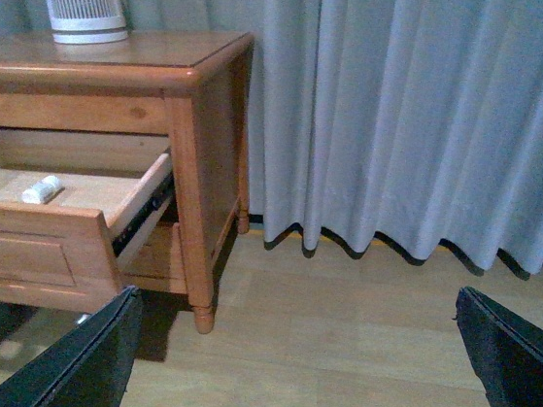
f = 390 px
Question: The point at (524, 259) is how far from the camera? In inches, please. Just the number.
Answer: 35.9

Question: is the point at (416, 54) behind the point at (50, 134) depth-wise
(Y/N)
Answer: Y

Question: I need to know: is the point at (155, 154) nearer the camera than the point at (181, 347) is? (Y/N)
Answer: Y

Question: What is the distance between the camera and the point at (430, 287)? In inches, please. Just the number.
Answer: 35.0

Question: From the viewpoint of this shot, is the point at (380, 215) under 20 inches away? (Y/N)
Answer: N

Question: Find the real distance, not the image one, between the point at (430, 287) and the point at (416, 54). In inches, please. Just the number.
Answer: 19.9

